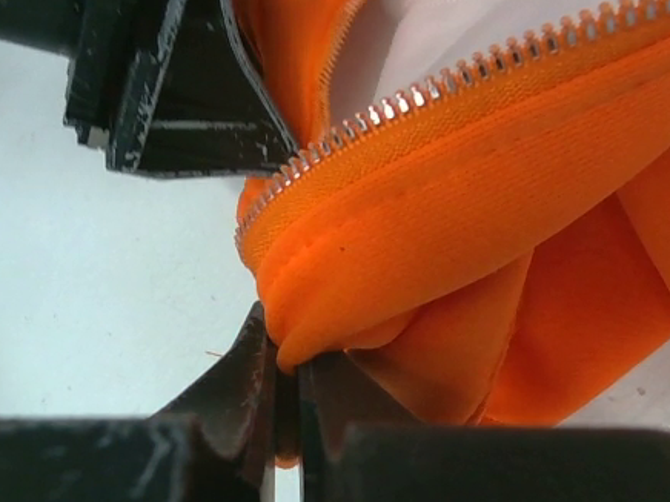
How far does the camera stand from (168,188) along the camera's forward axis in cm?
34.2

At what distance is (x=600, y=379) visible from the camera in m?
0.231

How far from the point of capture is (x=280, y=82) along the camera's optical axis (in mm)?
255

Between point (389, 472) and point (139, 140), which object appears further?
point (139, 140)

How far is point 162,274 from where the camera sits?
333 millimetres

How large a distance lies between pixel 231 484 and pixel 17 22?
19.8cm

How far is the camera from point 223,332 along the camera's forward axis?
310 mm

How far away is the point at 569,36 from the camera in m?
0.091

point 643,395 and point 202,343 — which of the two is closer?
point 643,395

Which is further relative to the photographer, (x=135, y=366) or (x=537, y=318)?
(x=135, y=366)

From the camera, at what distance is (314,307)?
0.102 metres

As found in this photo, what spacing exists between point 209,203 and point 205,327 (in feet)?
0.226

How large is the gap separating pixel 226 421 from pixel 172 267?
0.265m

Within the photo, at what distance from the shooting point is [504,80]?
9.2 centimetres

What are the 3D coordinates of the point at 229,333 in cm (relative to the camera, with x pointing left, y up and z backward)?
(5.5, -4.3, -30.9)

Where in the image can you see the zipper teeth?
(494, 57)

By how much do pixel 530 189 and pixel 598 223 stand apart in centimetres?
14.6

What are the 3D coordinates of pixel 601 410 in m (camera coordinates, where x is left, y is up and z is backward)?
(-0.104, -0.062, -0.240)
